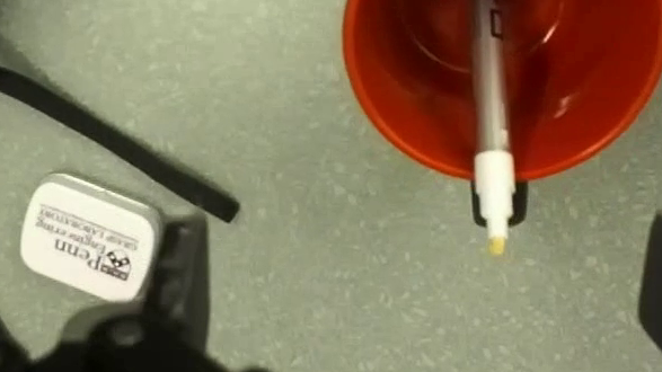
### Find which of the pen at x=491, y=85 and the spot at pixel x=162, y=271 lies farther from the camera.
Between the pen at x=491, y=85 and the spot at pixel x=162, y=271, the one lying at greater depth is the pen at x=491, y=85.

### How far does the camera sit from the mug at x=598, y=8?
The depth of the mug at x=598, y=8 is 27.4 cm.

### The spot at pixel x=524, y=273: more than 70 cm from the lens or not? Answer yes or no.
No.

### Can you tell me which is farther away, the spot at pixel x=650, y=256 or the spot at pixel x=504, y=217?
Seen from the camera, of the spot at pixel x=650, y=256 and the spot at pixel x=504, y=217 the further one is the spot at pixel x=504, y=217.

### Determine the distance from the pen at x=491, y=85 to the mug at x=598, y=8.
The vector from the pen at x=491, y=85 to the mug at x=598, y=8 has a length of 5.3 cm.

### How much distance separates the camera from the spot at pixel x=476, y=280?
The spot at pixel x=476, y=280 has a depth from the camera of 35.9 cm.

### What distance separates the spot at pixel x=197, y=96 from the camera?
Along the camera's viewing axis, the spot at pixel x=197, y=96 is 34.0 cm out.

